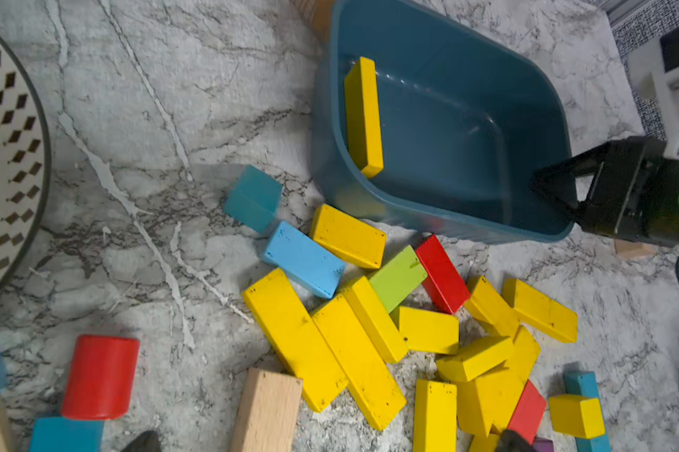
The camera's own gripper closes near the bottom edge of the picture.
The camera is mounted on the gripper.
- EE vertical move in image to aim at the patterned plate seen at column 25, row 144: up
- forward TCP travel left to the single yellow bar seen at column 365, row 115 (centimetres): 22
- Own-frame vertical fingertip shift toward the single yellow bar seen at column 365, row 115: up
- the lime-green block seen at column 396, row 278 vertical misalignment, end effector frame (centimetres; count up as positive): -6
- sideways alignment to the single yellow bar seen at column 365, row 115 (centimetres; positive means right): +3
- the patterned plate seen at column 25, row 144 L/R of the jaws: left
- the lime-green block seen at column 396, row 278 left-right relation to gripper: right
